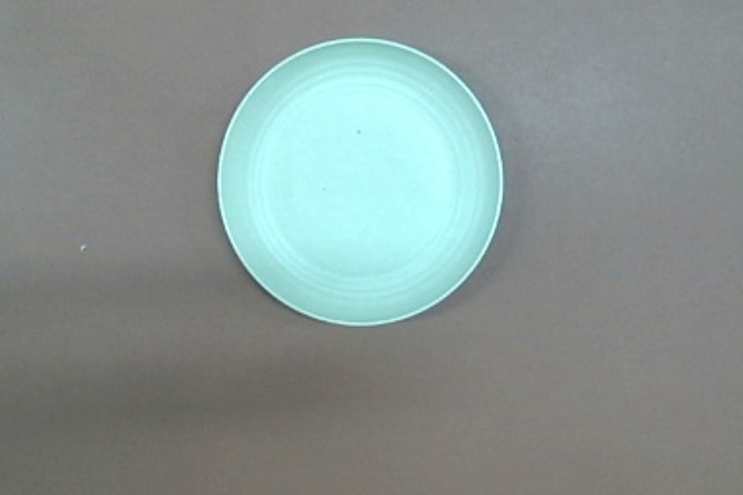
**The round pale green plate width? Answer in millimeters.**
225 millimetres

